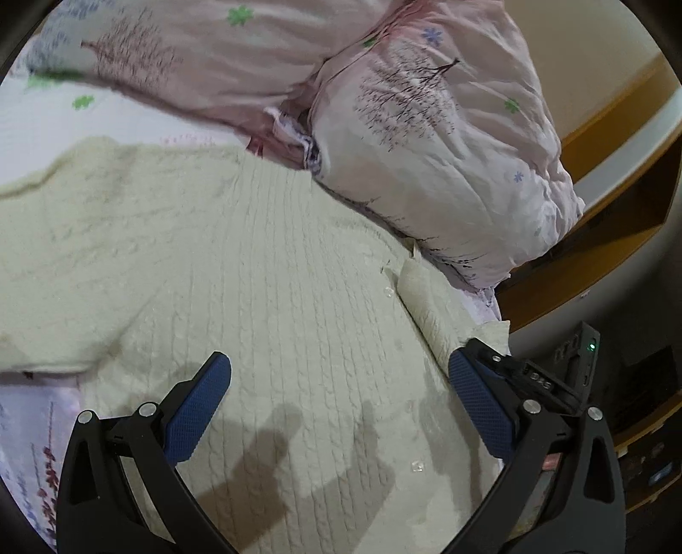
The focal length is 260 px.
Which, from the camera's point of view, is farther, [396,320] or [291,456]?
[396,320]

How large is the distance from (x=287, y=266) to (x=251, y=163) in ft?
0.365

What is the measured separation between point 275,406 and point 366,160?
0.249 m

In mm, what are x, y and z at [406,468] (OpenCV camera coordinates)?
(52, 150, 161)

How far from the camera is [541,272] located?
1.357 metres

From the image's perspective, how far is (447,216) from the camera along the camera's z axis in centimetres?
32.1

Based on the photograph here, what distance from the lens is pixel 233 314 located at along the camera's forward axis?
0.142 m

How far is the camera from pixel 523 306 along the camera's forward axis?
142.6 centimetres

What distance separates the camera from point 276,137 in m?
0.256

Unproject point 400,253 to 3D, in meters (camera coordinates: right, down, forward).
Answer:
(0.080, -0.031, 0.342)

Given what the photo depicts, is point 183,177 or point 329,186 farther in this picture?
point 329,186

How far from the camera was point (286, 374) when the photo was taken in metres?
0.146

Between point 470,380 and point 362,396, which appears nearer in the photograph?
point 470,380

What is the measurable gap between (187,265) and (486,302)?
654 millimetres

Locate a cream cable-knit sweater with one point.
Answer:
(264, 307)

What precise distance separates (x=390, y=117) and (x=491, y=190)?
168mm

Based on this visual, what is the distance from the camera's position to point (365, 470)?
139 millimetres

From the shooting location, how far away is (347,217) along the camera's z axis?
0.291 meters
